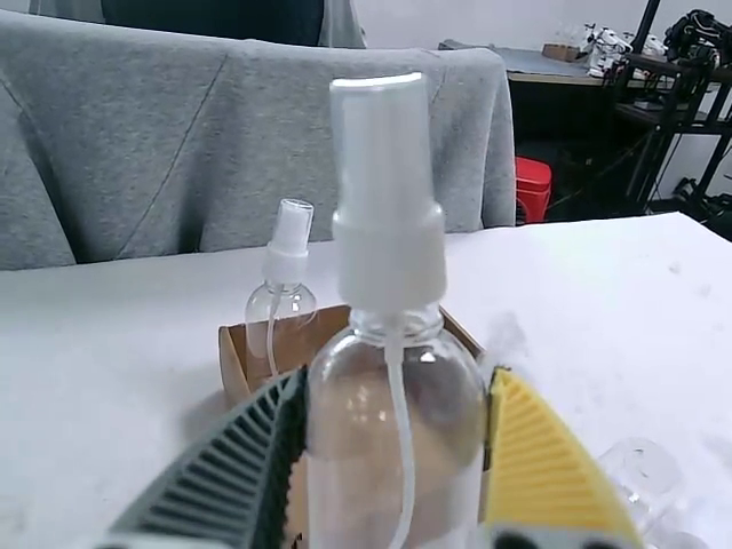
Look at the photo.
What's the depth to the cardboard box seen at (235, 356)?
Around 0.358 m
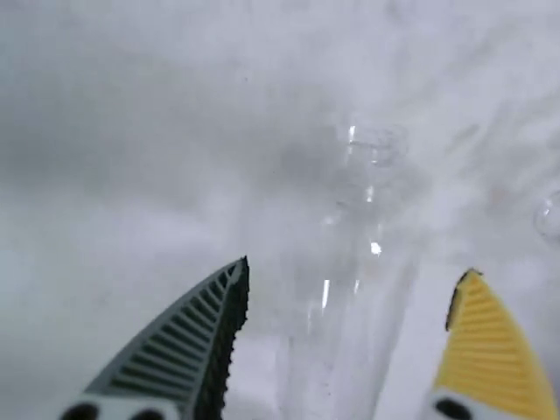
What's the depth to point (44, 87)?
Around 0.116 m
